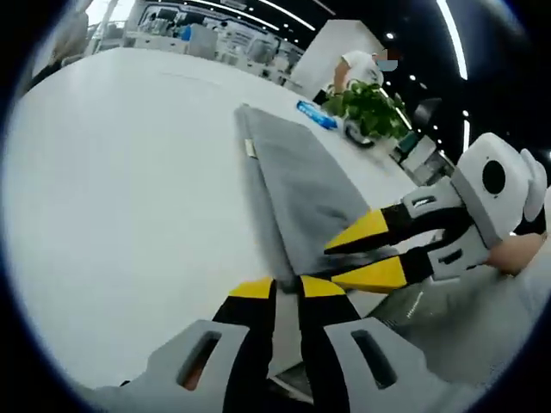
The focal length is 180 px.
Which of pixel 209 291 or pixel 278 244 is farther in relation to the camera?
pixel 278 244

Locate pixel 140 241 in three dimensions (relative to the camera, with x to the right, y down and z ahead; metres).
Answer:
(-0.093, 0.027, 0.091)

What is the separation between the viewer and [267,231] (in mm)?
158

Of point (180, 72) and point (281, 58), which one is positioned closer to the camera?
point (180, 72)

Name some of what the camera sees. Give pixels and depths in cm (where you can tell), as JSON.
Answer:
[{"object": "white table", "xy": [120, 172]}, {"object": "grey towel", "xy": [306, 186], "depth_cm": 20.6}]

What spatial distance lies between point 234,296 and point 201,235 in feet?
0.188

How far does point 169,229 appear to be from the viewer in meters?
0.110

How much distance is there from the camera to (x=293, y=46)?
3.904 meters

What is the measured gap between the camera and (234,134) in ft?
0.813

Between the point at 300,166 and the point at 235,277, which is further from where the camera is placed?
the point at 300,166

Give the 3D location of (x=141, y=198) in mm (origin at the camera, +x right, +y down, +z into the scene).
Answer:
(-108, -2, 110)

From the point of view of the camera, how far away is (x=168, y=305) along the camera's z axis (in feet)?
0.253

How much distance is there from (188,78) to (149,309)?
19.69 inches

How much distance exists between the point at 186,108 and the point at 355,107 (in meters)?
0.641

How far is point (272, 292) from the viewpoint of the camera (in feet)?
0.305

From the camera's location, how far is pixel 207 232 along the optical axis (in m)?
0.126

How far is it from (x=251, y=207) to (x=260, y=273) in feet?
0.209

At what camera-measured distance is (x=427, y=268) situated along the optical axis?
0.085 metres
